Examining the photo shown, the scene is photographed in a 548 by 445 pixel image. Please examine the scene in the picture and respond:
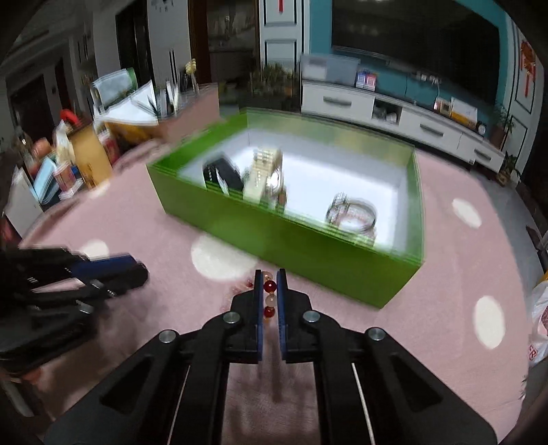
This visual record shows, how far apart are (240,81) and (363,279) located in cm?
389.1

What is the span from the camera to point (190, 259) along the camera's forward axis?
0.205 m

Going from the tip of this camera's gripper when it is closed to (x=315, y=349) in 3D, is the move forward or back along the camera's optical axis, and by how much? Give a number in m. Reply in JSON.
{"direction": "back", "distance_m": 0.068}

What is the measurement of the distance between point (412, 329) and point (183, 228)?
0.267 meters

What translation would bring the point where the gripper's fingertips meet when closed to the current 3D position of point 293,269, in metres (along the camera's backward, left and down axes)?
(-0.053, -0.018, 0.005)

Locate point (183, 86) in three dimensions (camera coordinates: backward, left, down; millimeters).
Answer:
(-429, 226, -350)

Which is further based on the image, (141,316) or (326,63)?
(326,63)

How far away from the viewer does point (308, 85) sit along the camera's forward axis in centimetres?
144.0

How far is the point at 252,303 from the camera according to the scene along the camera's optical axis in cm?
8.5

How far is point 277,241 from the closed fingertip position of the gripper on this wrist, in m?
0.041

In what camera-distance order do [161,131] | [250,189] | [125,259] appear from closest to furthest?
1. [125,259]
2. [250,189]
3. [161,131]

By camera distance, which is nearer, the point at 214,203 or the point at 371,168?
the point at 214,203

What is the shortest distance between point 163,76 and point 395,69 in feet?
9.210

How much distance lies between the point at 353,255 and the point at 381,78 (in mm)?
2031

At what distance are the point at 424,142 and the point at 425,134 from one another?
0.247ft

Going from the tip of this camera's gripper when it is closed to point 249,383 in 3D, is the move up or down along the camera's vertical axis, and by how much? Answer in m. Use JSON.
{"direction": "down", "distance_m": 0.084}

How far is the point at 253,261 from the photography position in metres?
0.202

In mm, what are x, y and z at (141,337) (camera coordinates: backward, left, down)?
(-142, 115, 103)

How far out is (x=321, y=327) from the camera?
6.7 cm

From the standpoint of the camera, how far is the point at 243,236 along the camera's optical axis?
0.186 metres

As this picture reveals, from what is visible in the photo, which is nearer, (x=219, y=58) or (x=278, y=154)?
(x=278, y=154)

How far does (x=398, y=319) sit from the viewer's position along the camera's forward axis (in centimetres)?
15.1

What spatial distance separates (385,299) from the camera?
145 millimetres

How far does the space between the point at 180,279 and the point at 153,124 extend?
1.191 ft

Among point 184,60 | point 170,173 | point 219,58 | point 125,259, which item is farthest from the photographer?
point 219,58

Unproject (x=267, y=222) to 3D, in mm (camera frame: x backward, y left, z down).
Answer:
(-155, 3, 0)

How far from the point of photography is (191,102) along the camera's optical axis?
398mm
